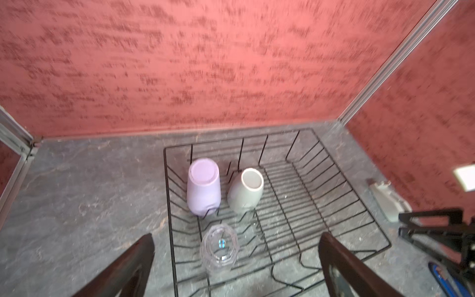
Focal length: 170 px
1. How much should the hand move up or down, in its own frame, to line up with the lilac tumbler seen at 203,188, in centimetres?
The up/down move of the end effector in its own frame that lines it up with the lilac tumbler seen at 203,188 is 12.5 centimetres down.
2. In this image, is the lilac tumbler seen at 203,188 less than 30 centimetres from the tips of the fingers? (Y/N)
Y
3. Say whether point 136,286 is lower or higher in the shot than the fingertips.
In the shot, point 136,286 appears lower than the fingertips.
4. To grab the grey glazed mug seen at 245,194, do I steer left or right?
For the grey glazed mug seen at 245,194, it's right.
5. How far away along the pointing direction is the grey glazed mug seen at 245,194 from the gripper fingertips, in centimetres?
Around 22.3 centimetres forward.
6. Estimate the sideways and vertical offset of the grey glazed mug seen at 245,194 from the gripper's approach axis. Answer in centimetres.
The alignment correction needed for the grey glazed mug seen at 245,194 in the gripper frame is 2.0 centimetres right and 16.5 centimetres down.
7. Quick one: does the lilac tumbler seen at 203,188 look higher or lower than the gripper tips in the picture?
In the picture, the lilac tumbler seen at 203,188 appears higher than the gripper tips.
